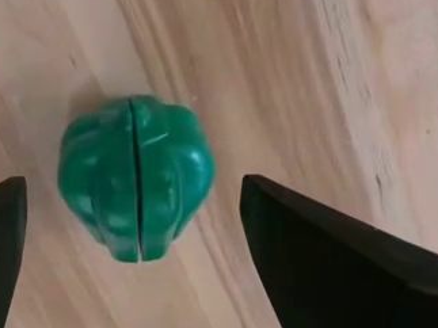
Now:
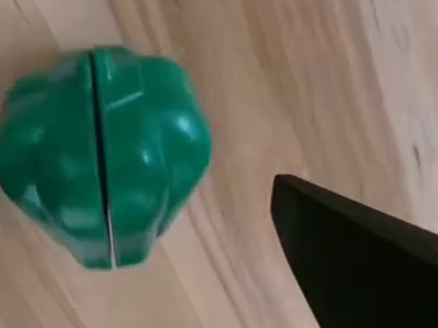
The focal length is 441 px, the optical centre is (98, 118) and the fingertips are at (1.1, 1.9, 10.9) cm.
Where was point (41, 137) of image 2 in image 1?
[95, 163]
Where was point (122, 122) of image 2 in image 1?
[153, 154]
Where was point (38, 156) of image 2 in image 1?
[93, 177]
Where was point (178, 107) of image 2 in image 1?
[192, 144]
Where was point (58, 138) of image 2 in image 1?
[108, 164]
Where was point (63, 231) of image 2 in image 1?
[108, 232]
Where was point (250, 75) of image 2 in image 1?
[247, 117]
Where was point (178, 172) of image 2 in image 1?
[190, 191]
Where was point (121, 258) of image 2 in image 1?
[146, 254]
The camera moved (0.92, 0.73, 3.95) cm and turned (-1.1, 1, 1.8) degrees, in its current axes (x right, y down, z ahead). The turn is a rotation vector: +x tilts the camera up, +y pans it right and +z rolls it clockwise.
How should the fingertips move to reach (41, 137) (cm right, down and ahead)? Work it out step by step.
Same point in image 1: (95, 163)
Lens distortion: small
Corrected for the turn = (95, 163) rotated by (1.1, -1, -1.8) degrees = (89, 155)
Parallax in x = 89 - 41 = 48 px
Pixels from centre = 89 - 98 = -9 px
Depth = (focal length * move right - pixels from centre * move ahead) / parallax = (441 * 0.92 - (-9) * 3.95) / 48 = (405.72 - (-35.55)) / 48 = 441.27 / 48 = 9.2 cm
Right of the camera = (x - centre x) * depth / focal length = (41 - 98) * 9.2 / 441 = -1.2 cm
Down from the camera = (y - centre y) * depth / focal length = (137 - 118) * 9.2 / 441 = 0.4 cm
Offset = (right, down, depth) - fingertips = (-1.2, 0.4, 9.2) - (1.1, 1.9, 10.9) = (-2.3, -1.5, -1.7) cm
Between the fingers? no
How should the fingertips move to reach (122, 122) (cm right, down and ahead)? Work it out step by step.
Same point in image 1: (153, 154)
Lens distortion: small
Corrected for the turn = (153, 154) rotated by (1.1, -1, -1.8) degrees = (146, 144)
Parallax in x = 146 - 122 = 24 px
Pixels from centre = 146 - 98 = 48 px
Depth = (focal length * move right - pixels from centre * move ahead) / parallax = (441 * 0.92 - 48 * 3.95) / 24 = (405.72 - 189.6) / 24 = 216.12 / 24 = 9.0 cm
Right of the camera = (x - centre x) * depth / focal length = (122 - 98) * 9.0 / 441 = 0.5 cm
Down from the camera = (y - centre y) * depth / focal length = (122 - 118) * 9.0 / 441 = 0.1 cm
Offset = (right, down, depth) - fingertips = (0.5, 0.1, 9.0) - (1.1, 1.9, 10.9) = (-0.6, -1.8, -1.9) cm
Between the fingers? no
